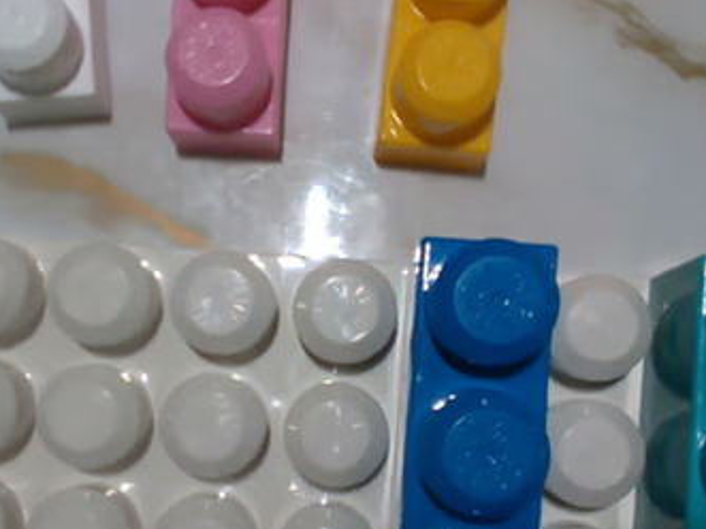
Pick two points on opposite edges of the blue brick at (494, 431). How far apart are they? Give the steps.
True size ~ 3.1 cm
Edge pixels: (409, 425), (545, 435)
Size in the image = sqrt((545 - 409)**2 + (435 - 425)**2) = 136 px
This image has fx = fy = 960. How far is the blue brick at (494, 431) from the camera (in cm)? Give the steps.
Depth = focal length * true size / size in the image = 960 * 3.1 / 136 = 21.9 cm
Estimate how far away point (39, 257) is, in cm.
26.6
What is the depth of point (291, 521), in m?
0.250
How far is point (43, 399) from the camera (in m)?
0.250
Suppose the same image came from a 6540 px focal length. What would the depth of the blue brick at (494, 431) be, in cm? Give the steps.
Depth = focal length * true size / size in the image = 6540 * 3.1 / 136 = 149.1 cm
